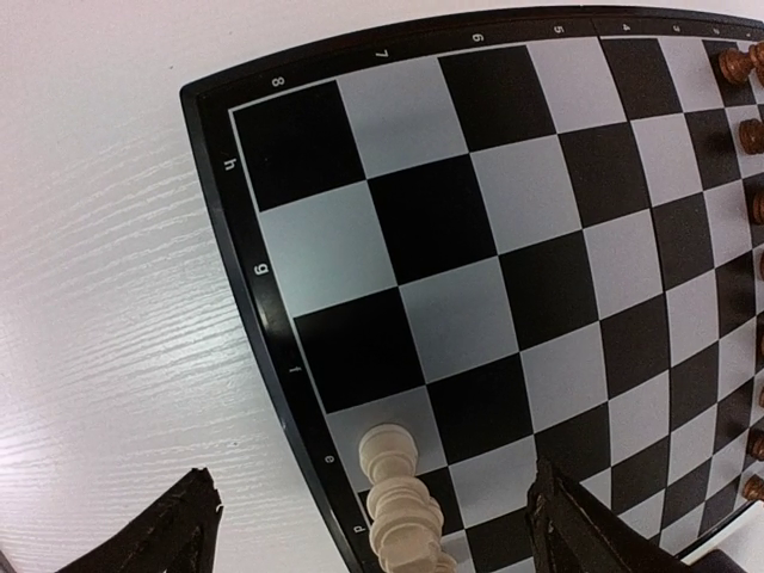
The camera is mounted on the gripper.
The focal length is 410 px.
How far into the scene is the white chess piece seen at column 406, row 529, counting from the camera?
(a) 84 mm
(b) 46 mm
a
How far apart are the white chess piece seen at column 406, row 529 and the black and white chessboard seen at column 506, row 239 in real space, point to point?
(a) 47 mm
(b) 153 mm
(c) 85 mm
c
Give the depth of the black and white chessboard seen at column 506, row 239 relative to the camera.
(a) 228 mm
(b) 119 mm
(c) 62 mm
b
